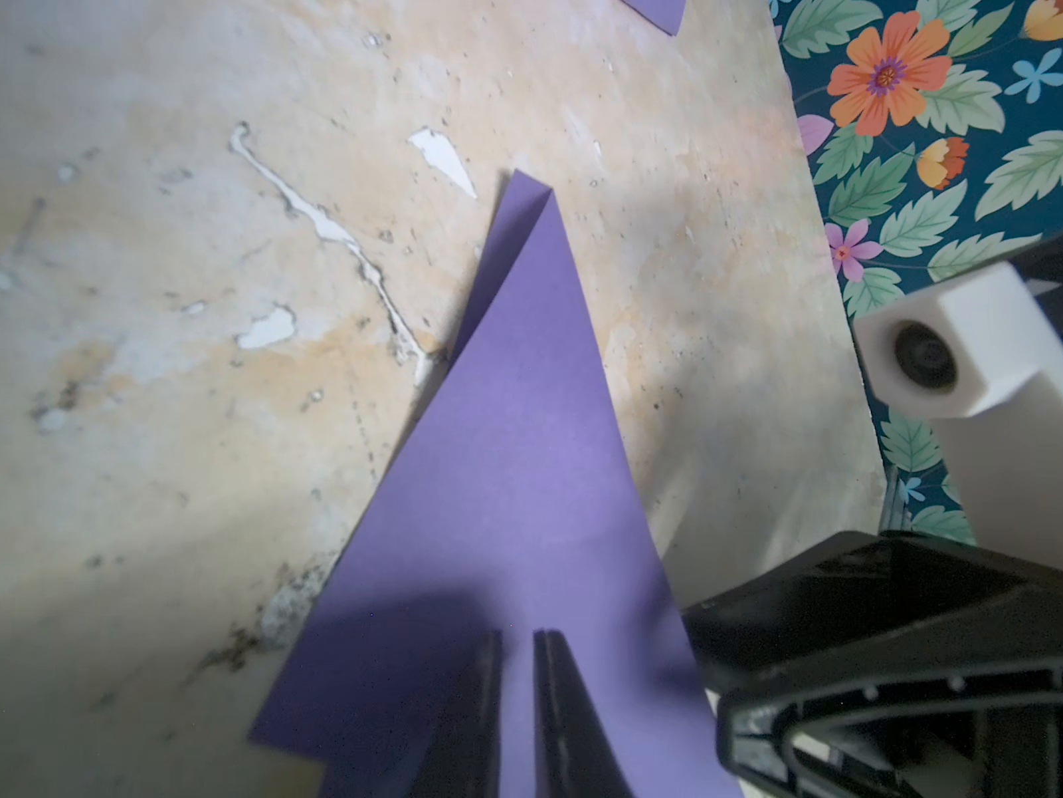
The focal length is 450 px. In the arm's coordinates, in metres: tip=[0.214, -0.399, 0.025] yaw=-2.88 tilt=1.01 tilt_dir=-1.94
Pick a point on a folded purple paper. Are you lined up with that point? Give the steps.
Folded purple paper: at (515, 427)
Where the gripper would land if lowered vertically: (509, 648)
Gap right in the picture ≈ 0.001 m
Gap up in the picture ≈ 0.047 m
Picture right, in the arm's axes = (cos(yaw), sin(yaw)) = (cos(-2.88), sin(-2.88)) = (-0.966, -0.259)
Picture up, in the arm's axes = (-sin(yaw), cos(yaw)) = (0.259, -0.966)
Move = gap right * picture right + gap up * picture up = 0.001 * (-0.966, -0.259) + 0.047 * (0.259, -0.966) = (0.011, -0.046) m
New position = tip + move = (0.214, -0.399) + (0.011, -0.046) = (0.225, -0.445) m
Length of the move = sqrt(0.011^2 + (-0.046)^2) = 0.047 m
Lined up (within 0.02 m)? 0.047 >= 0.02, so no
